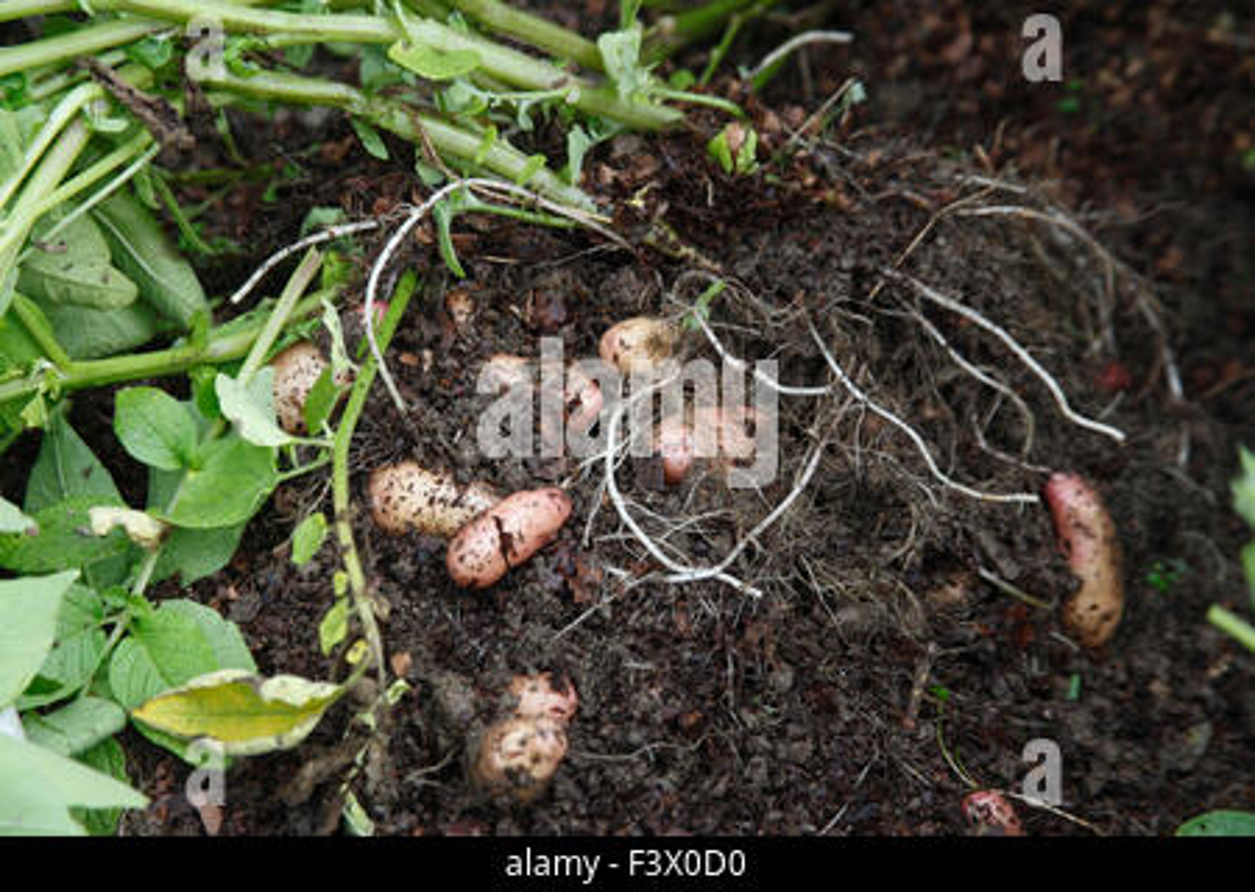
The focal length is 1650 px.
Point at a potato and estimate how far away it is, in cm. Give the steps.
Location: (1089, 558)
Edge pixels: (1072, 475), (1103, 642)
Apparent span = √((1103 - 1072)² + (642 - 475)²) = 170 px
True span ≈ 7.2 cm
Distance = focal length × true span / apparent span = 1650 × 7.2 / 170 = 69.9 cm
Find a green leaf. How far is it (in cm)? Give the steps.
Location: (241, 709)
Edge pixels: (135, 714), (338, 695)
Apparent span = √((338 - 135)² + (714 - 695)²) = 204 px
True span ≈ 7.3 cm
Distance = focal length × true span / apparent span = 1650 × 7.3 / 204 = 59.0 cm
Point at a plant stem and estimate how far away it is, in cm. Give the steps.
Location: (344, 475)
Edge pixels: (383, 687), (411, 274)
Apparent span = √((411 - 383)² + (687 - 274)²) = 414 px
True span ≈ 15.9 cm
Distance = focal length × true span / apparent span = 1650 × 15.9 / 414 = 63.4 cm
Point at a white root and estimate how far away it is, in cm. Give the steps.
Location: (1013, 349)
Edge pixels: (885, 271), (1122, 441)
Apparent span = √((1122 - 885)² + (441 - 271)²) = 292 px
True span ≈ 12.6 cm
Distance = focal length × true span / apparent span = 1650 × 12.6 / 292 = 71.2 cm
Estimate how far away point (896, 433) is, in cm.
69.7
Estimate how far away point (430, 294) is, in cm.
68.7
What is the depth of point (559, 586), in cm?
64.4
